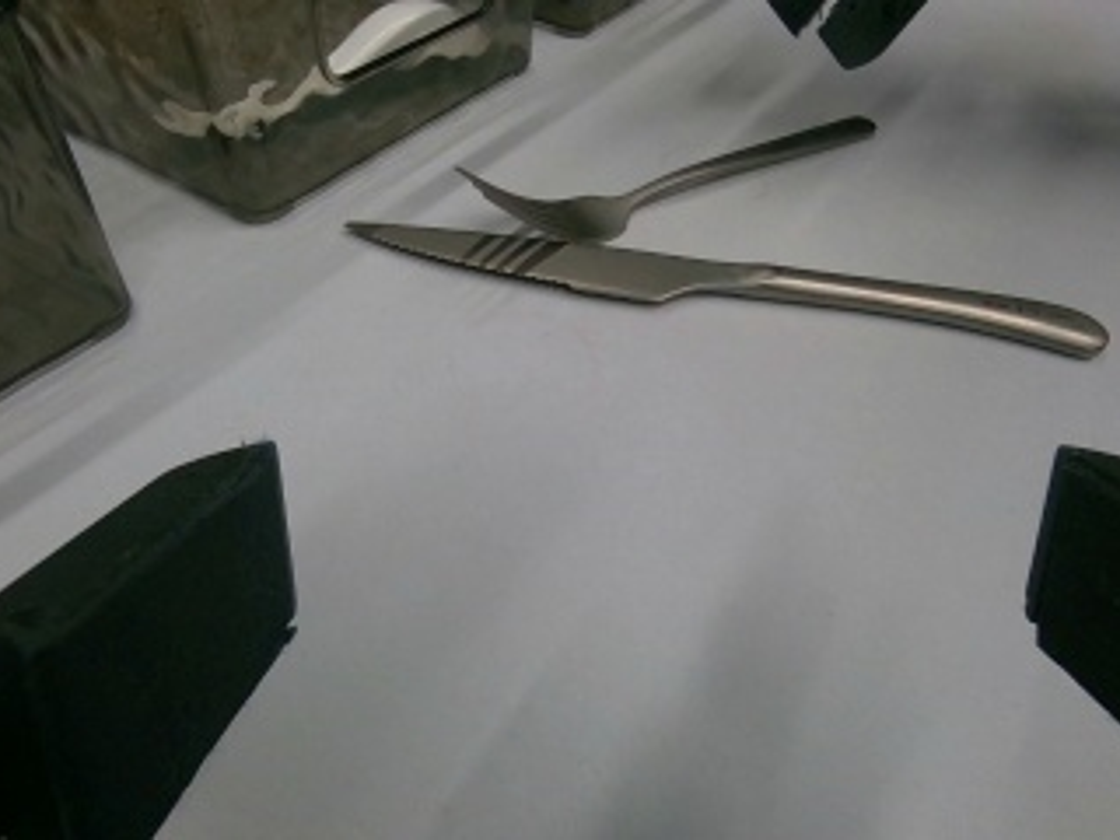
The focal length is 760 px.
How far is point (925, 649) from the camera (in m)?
0.161
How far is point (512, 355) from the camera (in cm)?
20.5
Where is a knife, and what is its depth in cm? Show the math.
Position in the image: (635, 274)
Endpoints: (381, 243), (1107, 333)
Span in pixels = √((1107 - 381)² + (333 - 243)²) = 732 px
Real span ≈ 22.1 cm
Depth = focal length · real span / span in pixels = 760 · 22.1 / 732 = 22.9 cm
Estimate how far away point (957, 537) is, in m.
0.182
